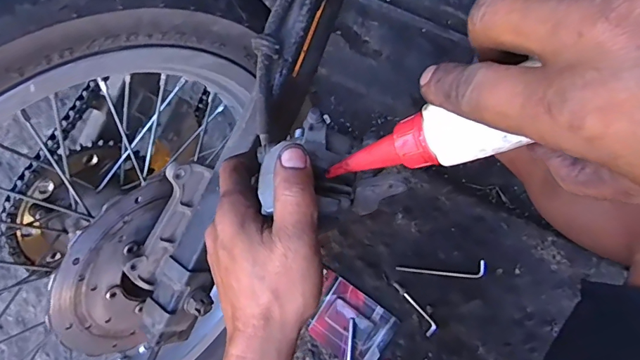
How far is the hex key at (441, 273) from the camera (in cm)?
72.1
